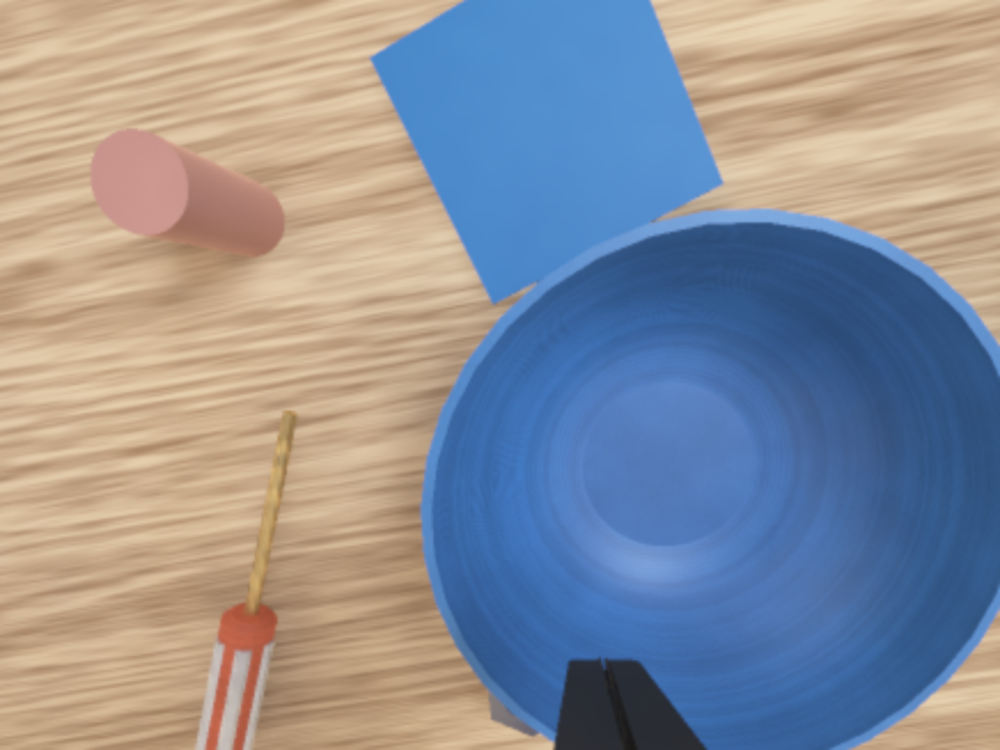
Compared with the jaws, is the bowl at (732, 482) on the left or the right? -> Pretty sure it's right.
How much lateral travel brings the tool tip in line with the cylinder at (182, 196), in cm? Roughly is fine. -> I'd say 10 cm to the left.
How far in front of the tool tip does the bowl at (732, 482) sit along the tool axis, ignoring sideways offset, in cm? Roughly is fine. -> The bowl at (732, 482) is 11 cm ahead.
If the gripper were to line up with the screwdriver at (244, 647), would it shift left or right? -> The answer is left.
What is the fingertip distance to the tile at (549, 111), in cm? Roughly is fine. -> Roughly 18 cm.
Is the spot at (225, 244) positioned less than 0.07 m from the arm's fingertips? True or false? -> False.
